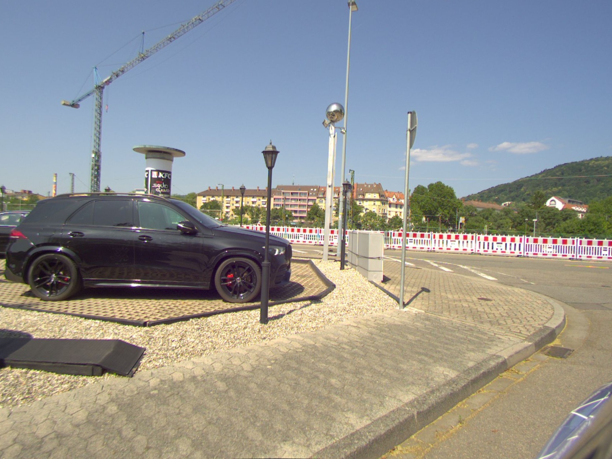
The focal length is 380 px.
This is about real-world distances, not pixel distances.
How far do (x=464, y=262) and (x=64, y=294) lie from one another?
47.5ft

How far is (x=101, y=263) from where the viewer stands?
5916 mm

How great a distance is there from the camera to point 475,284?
1016 cm

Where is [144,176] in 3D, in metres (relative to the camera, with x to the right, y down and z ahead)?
(-7.50, -2.37, 17.12)

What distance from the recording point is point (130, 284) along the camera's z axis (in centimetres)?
621

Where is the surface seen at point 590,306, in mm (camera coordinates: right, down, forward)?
(5653, 1476, 8042)

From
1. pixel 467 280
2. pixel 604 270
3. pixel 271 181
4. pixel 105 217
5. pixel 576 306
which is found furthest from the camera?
pixel 604 270

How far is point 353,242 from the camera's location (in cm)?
1041

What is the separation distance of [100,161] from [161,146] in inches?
2373

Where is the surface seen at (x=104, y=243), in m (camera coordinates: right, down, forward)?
(-3.25, 0.22, 5.91)

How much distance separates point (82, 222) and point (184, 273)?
187cm

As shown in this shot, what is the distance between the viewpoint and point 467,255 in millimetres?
19497

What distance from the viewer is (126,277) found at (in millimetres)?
6024

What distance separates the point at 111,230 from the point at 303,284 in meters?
3.93

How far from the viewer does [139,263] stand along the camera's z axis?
19.5ft

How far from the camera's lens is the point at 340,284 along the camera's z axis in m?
8.10

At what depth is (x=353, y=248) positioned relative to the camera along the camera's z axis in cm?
1038

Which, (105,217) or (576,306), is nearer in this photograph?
(105,217)

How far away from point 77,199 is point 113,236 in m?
0.92

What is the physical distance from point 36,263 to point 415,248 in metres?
19.1

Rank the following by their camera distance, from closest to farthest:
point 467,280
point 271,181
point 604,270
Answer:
point 271,181
point 467,280
point 604,270

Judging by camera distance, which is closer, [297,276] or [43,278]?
[43,278]

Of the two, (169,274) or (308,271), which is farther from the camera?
(308,271)
